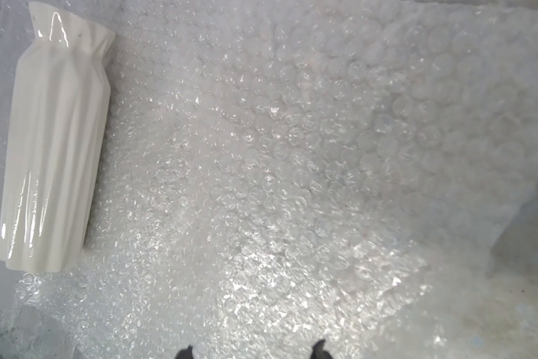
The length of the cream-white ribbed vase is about 0.19 metres.
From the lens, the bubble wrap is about 0.17 metres away.
